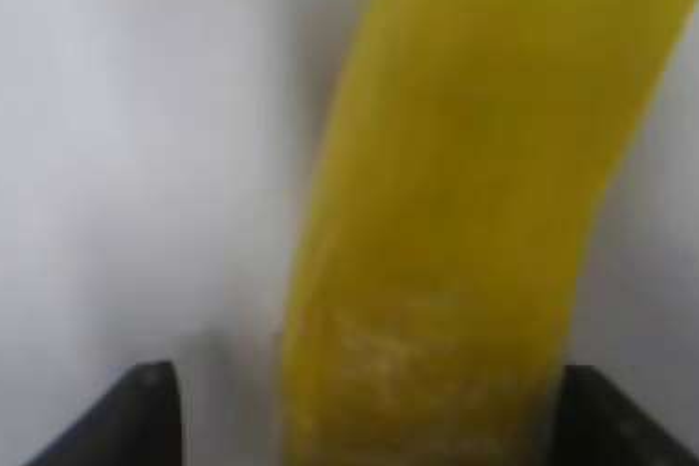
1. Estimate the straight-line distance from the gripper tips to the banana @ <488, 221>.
Approx. 34 millimetres.
